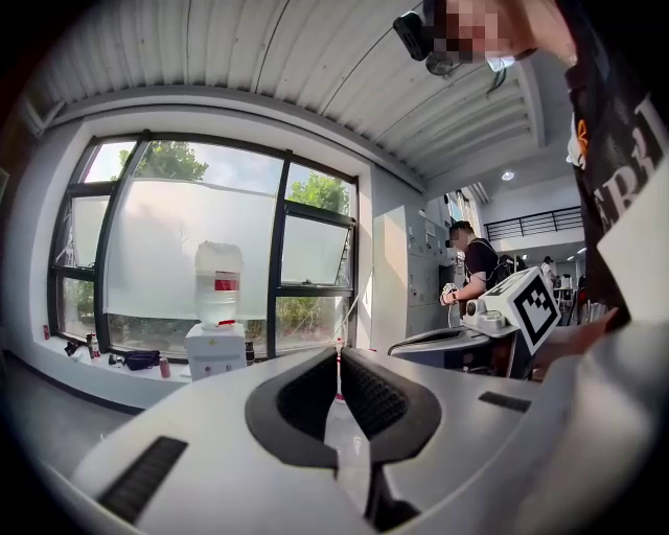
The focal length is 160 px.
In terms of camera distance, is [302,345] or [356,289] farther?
[356,289]

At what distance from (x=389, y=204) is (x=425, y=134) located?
103.3 centimetres

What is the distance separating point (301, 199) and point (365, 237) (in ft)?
2.779

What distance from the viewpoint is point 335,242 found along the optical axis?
1845mm

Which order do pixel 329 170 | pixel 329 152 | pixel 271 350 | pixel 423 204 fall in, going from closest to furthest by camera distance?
pixel 271 350 → pixel 329 152 → pixel 329 170 → pixel 423 204

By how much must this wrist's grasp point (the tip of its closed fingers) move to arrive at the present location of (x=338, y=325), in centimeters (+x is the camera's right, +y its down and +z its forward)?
(0.0, 61.6, 175.2)

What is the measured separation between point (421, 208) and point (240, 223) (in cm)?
256.8

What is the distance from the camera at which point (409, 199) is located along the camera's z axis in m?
2.155

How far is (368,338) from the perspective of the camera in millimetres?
1620

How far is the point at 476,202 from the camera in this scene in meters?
5.110

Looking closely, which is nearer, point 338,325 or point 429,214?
point 338,325

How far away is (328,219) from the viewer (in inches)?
68.42

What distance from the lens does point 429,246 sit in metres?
1.496

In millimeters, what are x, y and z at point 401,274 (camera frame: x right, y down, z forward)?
(566, 33, 1330)

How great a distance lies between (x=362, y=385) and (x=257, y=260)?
1521 mm

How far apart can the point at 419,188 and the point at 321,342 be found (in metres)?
2.738

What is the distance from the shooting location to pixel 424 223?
1506 mm

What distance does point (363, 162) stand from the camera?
171.9 cm

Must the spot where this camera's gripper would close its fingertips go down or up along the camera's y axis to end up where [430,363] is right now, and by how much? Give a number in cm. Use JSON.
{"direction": "down", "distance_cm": 4.1}

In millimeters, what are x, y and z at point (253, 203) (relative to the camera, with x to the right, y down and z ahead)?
(-829, -667, 1386)

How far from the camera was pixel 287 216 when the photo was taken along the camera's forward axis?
5.096 ft

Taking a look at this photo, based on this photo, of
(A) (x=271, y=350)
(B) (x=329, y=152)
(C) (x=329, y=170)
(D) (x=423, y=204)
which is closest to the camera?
(A) (x=271, y=350)

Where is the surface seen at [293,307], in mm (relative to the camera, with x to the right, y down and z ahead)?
(-458, 386, 1580)

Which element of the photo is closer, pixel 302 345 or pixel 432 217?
pixel 302 345

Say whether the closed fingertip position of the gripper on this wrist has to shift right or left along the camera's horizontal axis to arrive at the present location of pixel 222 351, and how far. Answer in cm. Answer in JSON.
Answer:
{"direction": "left", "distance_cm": 60.0}

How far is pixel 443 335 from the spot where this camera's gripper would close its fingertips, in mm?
155

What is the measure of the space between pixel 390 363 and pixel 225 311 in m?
0.931
